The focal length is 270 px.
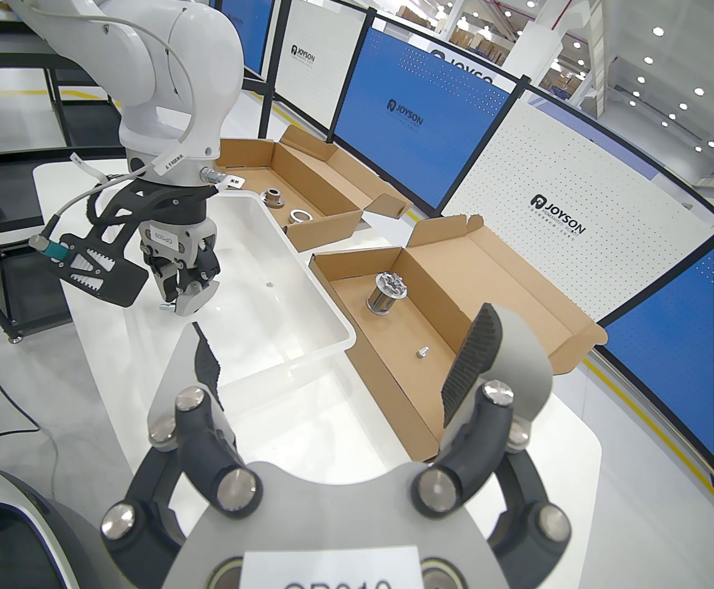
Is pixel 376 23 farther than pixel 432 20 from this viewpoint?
No

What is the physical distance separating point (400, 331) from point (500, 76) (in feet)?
6.986

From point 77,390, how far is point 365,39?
289.2 cm

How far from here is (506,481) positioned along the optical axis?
74 millimetres

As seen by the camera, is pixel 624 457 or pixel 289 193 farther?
pixel 624 457

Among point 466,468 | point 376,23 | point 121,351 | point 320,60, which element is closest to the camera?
point 466,468

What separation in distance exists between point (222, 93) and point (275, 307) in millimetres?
263

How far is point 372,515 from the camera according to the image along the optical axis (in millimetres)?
54

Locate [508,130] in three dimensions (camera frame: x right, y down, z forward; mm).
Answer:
(1048, -1069, 1745)

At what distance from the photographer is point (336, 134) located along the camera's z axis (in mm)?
2624

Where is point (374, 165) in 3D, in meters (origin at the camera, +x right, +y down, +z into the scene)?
(0.210, -1.130, 2.447)

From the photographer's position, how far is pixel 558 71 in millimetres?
3846

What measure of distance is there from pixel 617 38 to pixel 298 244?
6057mm

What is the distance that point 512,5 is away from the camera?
3730 millimetres

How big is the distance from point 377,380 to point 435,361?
146mm

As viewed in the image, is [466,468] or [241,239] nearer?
[466,468]

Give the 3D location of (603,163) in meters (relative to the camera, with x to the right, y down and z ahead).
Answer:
(1.478, -0.748, 1.482)

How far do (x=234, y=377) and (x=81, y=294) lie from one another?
200 mm

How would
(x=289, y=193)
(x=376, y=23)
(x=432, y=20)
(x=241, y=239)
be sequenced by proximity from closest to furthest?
(x=241, y=239)
(x=289, y=193)
(x=376, y=23)
(x=432, y=20)

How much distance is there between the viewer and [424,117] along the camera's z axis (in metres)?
2.045

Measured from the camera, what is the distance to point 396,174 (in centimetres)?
233.8

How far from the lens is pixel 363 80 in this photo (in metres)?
2.268

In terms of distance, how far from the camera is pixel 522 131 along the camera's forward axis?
1.699 meters
